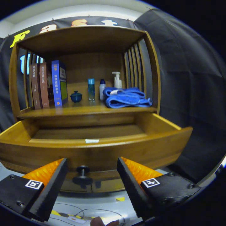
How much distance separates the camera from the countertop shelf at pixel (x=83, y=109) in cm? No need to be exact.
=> That's 35cm.
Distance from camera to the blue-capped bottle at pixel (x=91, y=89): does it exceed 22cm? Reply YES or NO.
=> YES
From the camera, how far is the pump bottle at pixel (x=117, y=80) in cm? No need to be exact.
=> Roughly 55cm.
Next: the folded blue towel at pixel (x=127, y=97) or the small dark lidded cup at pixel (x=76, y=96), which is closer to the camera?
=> The folded blue towel, it seems.
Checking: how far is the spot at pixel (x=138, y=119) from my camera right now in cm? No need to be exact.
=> It's 47cm away.
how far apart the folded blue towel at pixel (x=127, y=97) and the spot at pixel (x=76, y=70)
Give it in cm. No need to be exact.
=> Looks like 41cm.
